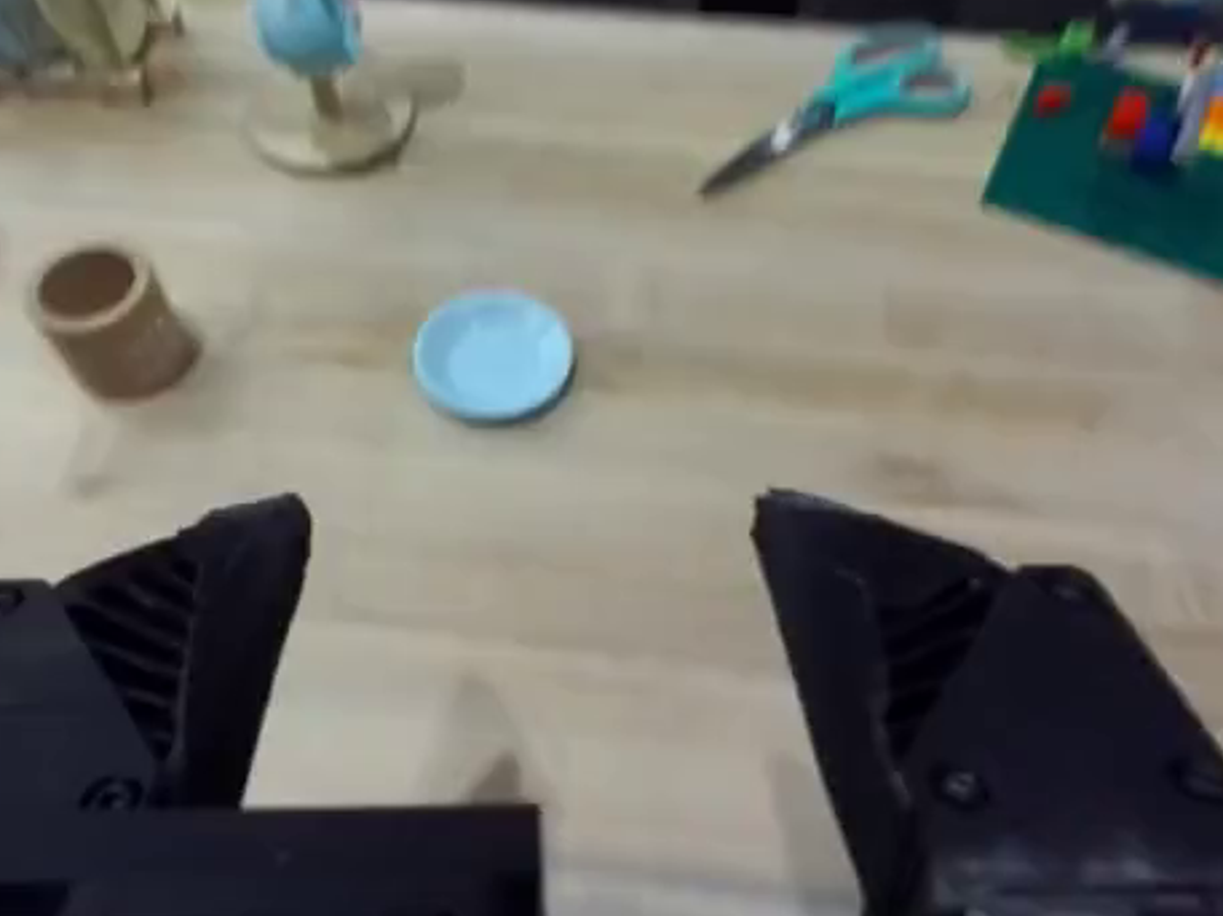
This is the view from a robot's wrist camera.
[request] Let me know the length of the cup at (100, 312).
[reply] 7.6 cm.
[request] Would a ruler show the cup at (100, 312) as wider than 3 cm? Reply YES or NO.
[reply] YES.
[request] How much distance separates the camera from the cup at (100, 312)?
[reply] 48.2 cm.
